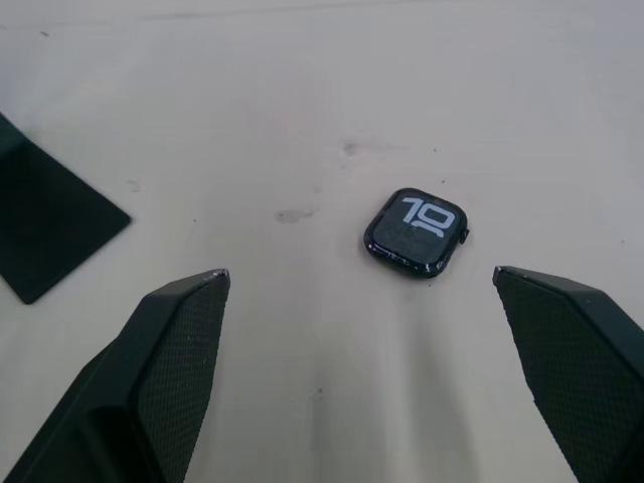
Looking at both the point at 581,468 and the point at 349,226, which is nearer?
the point at 581,468

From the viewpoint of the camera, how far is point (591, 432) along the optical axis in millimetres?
68

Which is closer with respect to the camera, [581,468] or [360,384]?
[581,468]

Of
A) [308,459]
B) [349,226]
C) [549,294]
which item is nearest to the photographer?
[549,294]

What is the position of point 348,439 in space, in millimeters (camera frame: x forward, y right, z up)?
(136, 10, -68)

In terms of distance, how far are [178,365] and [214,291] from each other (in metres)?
0.025

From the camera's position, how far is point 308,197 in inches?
7.71

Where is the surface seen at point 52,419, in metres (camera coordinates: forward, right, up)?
(0.056, -0.038, -0.025)

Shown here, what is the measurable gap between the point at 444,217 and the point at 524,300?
0.282 ft

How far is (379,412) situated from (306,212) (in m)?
0.093

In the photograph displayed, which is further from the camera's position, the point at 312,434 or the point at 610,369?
the point at 312,434

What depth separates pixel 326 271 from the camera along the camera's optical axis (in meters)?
0.172

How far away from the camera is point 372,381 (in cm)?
14.6

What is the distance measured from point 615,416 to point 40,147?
272mm

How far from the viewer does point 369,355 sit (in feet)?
0.496

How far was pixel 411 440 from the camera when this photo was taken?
0.134 m

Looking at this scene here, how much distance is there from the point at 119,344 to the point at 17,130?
0.763 feet

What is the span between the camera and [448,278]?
166mm

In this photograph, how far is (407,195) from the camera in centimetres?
18.0

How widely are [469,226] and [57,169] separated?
0.212 m

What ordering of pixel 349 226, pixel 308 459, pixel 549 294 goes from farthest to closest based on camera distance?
1. pixel 349 226
2. pixel 308 459
3. pixel 549 294

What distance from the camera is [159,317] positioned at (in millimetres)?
70

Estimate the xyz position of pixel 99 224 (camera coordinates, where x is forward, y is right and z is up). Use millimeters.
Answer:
(192, -107, 7)
